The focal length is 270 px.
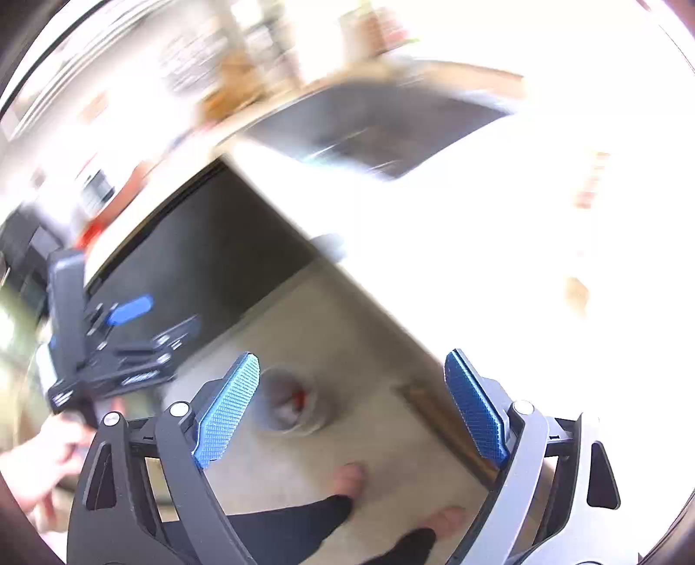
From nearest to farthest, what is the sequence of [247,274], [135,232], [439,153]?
[439,153] → [135,232] → [247,274]

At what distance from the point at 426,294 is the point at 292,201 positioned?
199 millimetres

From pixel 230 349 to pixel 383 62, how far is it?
4.228 ft

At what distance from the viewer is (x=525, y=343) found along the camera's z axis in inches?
5.68

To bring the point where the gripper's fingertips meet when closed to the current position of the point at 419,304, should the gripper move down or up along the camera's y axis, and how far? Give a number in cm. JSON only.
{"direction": "up", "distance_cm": 2.2}

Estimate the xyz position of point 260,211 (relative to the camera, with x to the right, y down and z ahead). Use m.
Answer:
(-0.323, -0.259, 0.881)

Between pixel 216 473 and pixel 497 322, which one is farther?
pixel 216 473

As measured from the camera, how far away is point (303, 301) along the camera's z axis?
3.864 feet

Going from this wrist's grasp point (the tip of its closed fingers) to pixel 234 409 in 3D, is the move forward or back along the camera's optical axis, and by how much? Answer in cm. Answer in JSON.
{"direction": "back", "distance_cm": 4.6}

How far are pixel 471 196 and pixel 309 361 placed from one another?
91.1cm

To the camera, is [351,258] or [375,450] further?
[375,450]

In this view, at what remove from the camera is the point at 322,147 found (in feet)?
2.614

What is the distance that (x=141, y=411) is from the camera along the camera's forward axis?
0.947m

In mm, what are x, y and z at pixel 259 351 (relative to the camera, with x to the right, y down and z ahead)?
(-404, 294, 1091)

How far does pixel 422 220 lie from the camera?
0.746 feet

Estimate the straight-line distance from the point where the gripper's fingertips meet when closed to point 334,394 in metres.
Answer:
0.858

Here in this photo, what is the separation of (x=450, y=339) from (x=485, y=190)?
16.2 centimetres

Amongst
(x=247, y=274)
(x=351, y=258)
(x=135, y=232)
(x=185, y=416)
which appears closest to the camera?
(x=185, y=416)

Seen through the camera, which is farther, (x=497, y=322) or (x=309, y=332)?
(x=309, y=332)

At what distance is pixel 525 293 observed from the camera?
0.163 meters

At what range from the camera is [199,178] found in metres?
0.674

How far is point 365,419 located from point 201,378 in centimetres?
81.3

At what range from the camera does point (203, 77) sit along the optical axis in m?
0.752

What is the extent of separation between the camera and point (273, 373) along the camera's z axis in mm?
792

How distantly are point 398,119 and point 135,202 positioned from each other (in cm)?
86.1

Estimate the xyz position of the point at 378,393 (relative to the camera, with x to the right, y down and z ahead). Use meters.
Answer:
(0.091, 0.380, 0.868)

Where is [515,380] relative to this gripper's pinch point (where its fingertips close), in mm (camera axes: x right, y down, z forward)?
(99, 23, 4)
